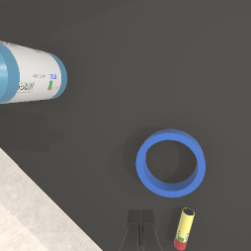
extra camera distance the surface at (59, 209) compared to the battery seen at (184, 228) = 42.5 cm
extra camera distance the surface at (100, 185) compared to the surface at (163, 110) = 5.3 cm
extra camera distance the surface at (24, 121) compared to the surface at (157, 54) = 8.1 cm
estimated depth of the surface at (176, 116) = 26.9 cm
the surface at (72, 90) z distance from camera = 30.7 cm
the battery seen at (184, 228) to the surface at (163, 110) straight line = 18.0 cm
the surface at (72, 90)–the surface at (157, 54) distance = 13.7 cm
